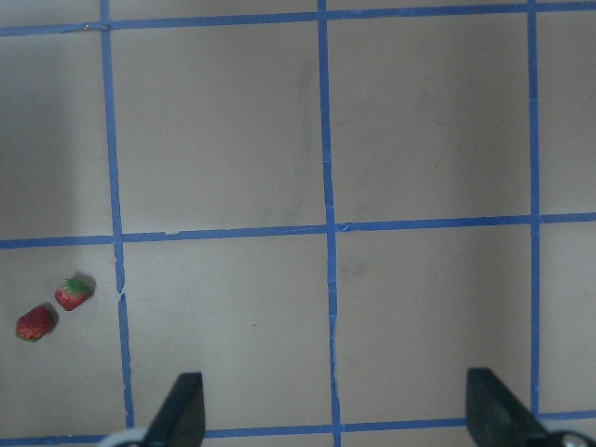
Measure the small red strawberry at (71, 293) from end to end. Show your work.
Real size ≈ 3.1 cm
Opposite edges: (61, 283), (81, 303)
Size in the image = √((81 - 61)² + (303 - 283)²) = 28 px
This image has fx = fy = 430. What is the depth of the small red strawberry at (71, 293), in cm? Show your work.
Distance from the camera = focal length × real size / size in the image = 430 × 3.1 / 28 = 47.6 cm
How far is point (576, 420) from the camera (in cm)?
51.4
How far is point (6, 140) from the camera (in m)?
0.483
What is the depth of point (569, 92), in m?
0.487
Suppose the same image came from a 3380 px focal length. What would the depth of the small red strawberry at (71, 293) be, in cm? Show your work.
Distance from the camera = focal length × real size / size in the image = 3380 × 3.1 / 28 = 374.2 cm
